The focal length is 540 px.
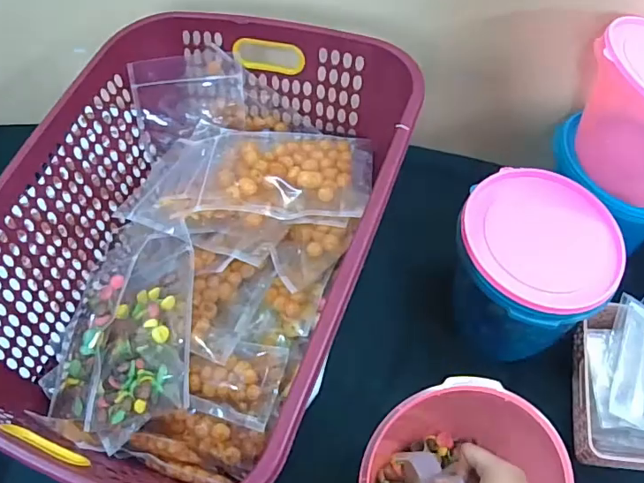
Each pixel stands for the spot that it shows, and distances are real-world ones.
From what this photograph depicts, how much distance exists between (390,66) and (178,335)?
39.3 cm

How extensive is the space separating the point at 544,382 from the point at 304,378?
46.3 cm

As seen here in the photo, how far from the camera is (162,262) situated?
0.70 metres

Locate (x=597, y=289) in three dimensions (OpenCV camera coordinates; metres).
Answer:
(0.326, 0.047, 0.584)

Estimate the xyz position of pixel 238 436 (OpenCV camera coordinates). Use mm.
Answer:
(-96, 216, 575)

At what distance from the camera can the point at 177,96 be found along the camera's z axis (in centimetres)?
76.4

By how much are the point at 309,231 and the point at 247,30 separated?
28.3 centimetres

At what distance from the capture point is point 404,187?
85.9 cm

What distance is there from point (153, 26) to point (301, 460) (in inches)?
24.29

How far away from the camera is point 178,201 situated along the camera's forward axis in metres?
0.68

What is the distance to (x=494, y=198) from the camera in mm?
633

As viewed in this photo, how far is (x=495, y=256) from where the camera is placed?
0.60 meters

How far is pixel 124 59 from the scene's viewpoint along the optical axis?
68.3 cm

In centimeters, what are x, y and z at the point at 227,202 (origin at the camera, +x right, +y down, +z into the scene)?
(-11.4, -5.0, 65.6)

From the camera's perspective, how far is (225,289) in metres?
0.68

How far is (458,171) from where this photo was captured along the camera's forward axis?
0.84 meters
